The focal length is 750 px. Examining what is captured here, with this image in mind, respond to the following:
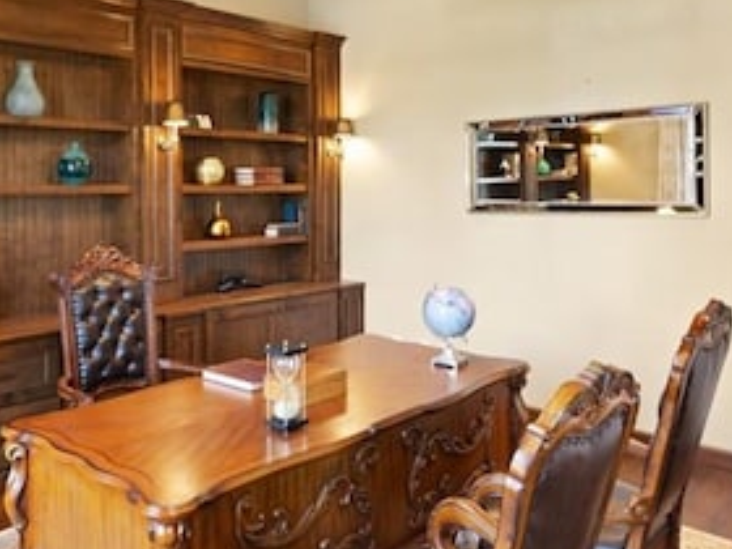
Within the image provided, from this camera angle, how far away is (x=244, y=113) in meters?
5.43

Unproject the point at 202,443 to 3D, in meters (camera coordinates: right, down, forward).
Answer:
(-0.45, 0.45, 2.05)

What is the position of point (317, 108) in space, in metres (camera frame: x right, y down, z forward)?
(-0.37, -1.25, 5.52)

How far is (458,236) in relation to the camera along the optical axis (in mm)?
5102

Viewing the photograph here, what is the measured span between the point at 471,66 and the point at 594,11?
2.83 ft

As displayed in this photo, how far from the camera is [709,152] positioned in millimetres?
4057

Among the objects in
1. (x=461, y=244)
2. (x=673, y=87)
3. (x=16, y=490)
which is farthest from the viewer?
(x=461, y=244)

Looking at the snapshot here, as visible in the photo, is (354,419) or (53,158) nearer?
(354,419)

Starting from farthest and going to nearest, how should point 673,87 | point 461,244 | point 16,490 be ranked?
point 461,244
point 673,87
point 16,490

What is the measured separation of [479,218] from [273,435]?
314 centimetres

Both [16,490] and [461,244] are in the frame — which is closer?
[16,490]

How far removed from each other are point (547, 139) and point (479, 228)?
732 millimetres

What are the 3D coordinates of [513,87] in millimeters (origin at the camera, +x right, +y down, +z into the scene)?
(914, -1187, 4745)

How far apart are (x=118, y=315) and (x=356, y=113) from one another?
2850 millimetres

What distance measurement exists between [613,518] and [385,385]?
801 mm

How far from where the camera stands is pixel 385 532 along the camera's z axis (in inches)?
98.0

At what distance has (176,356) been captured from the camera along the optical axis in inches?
172

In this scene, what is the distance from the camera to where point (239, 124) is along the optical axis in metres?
5.40

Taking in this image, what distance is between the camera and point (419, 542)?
7.75ft

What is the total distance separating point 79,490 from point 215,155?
141 inches

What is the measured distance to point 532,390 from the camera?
4.84 metres

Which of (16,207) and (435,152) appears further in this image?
(435,152)

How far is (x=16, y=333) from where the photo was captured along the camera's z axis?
3664 mm
